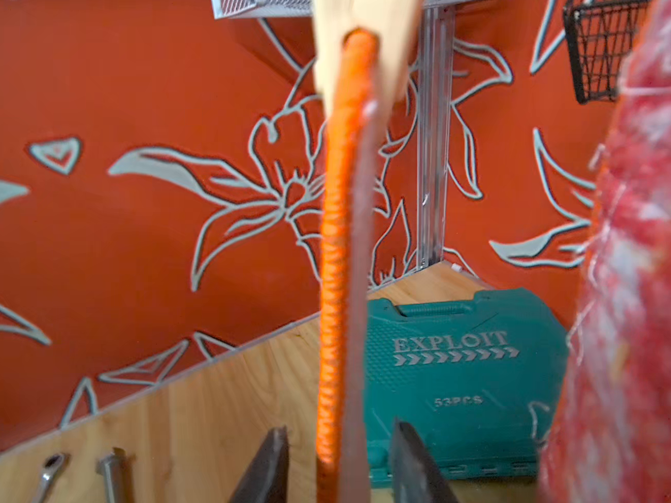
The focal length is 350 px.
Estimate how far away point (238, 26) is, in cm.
38.6
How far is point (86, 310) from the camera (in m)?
0.41
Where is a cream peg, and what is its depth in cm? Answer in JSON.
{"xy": [364, 2], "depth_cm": 6.6}
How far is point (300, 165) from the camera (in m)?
0.48
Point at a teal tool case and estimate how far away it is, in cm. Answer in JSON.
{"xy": [461, 372], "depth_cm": 31.8}
